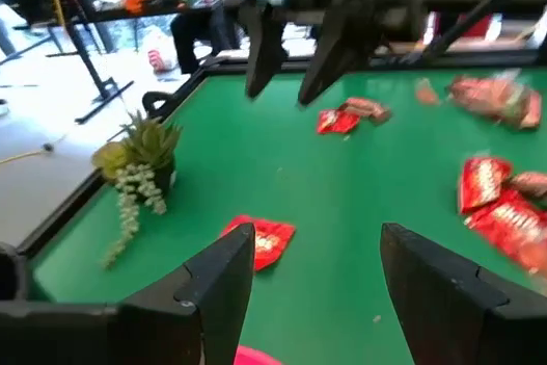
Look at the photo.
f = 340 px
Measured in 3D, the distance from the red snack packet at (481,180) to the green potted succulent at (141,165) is 0.417 m.
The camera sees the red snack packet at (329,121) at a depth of 0.570 m.
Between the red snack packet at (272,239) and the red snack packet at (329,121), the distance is 0.260 m.
